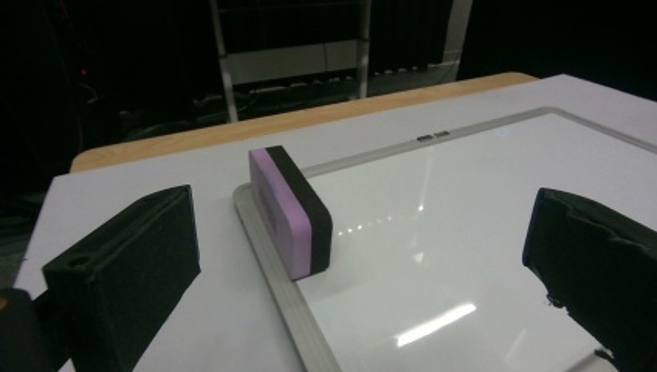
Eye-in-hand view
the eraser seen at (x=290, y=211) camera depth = 21 centimetres
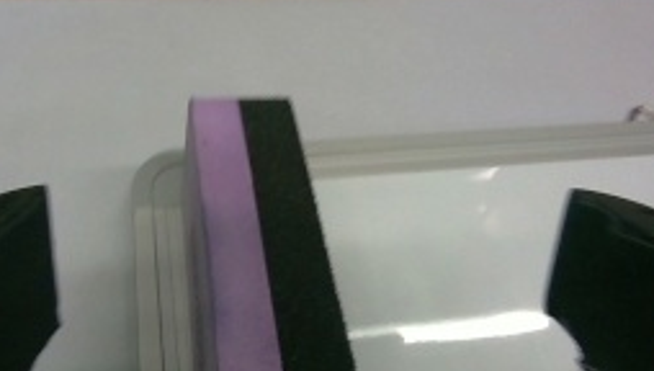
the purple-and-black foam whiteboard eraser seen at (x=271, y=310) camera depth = 11 centimetres
